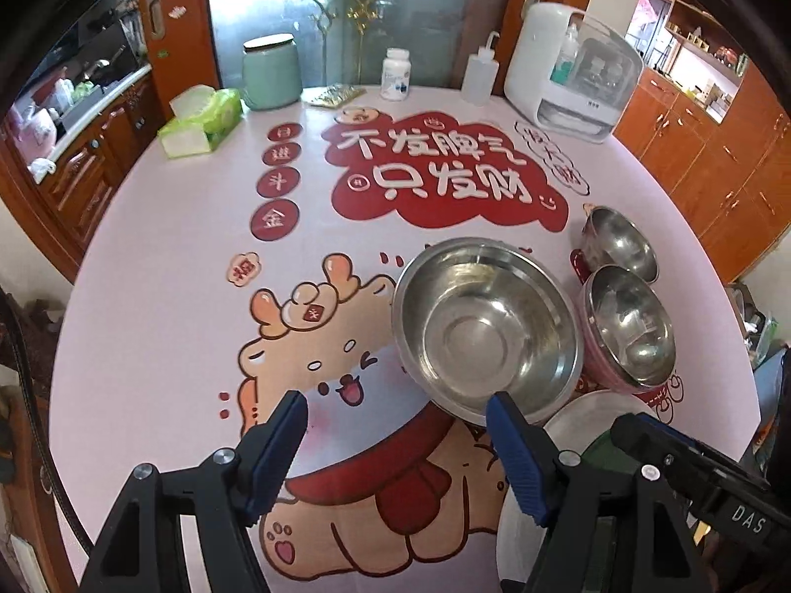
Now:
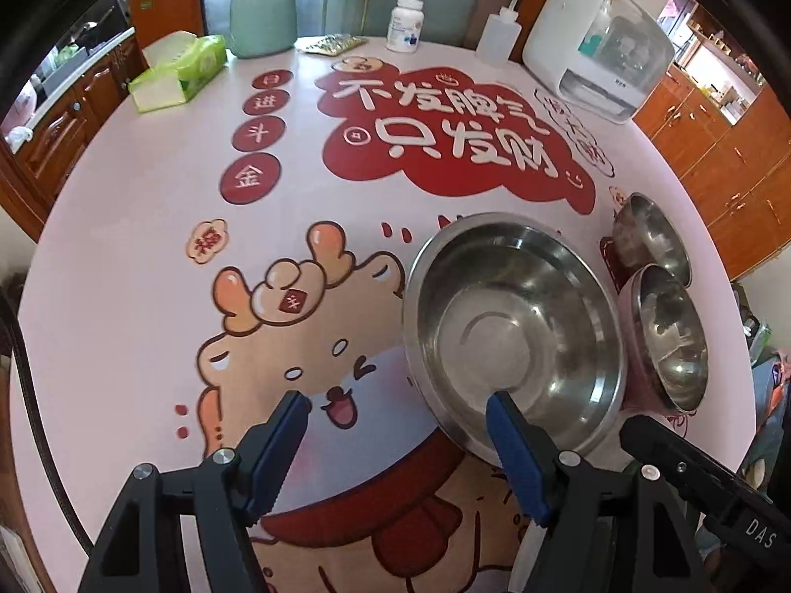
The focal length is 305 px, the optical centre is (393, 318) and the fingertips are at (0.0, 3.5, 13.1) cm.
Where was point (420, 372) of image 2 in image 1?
[411, 363]
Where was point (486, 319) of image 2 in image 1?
[464, 322]
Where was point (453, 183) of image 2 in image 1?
[437, 217]
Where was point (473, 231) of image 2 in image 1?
[446, 253]
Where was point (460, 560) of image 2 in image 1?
[452, 521]
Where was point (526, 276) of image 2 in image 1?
[495, 286]
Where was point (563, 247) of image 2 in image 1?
[523, 260]
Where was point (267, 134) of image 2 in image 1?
[285, 183]
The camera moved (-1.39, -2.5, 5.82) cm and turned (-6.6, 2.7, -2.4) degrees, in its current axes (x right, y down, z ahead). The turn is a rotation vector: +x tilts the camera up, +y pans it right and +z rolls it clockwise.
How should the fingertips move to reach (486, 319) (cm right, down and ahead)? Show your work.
In image 1: (464, 322)
Lens distortion: small
Without the rotation = (464, 322) rotated by (6.6, -2.7, 2.4) degrees = (450, 290)
Disparity in x = 450 - 486 = -36 px
Pixels from centre = 450 - 393 = 57 px
Depth = (focal length · move right - pixels from centre · move ahead) / disparity = (305 · (-1.39) - 57 · 5.82) / (-36) = (-423.95 - 331.74) / (-36) = -755.69 / (-36) = 21.0 cm
Right of the camera ≈ 6.6 cm
Down from the camera ≈ 0.1 cm
Offset = (right, down, depth) - fingertips = (6.6, 0.1, 21.0) - (0.0, 3.5, 13.1) = (6.6, -3.4, 7.9) cm
Would the fingertips close on that exact spot? no
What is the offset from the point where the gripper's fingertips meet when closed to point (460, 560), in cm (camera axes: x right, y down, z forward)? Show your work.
In image 1: (452, 521)
Lens distortion: too large to triangulate
Estimated depth ≈ 14.5 cm
Right of the camera ≈ 4.3 cm
Down from the camera ≈ 15.4 cm
Offset = (right, down, depth) - fingertips = (4.3, 15.4, 14.5) - (0.0, 3.5, 13.1) = (4.3, 11.9, 1.4) cm
Would the fingertips close on that exact spot? no
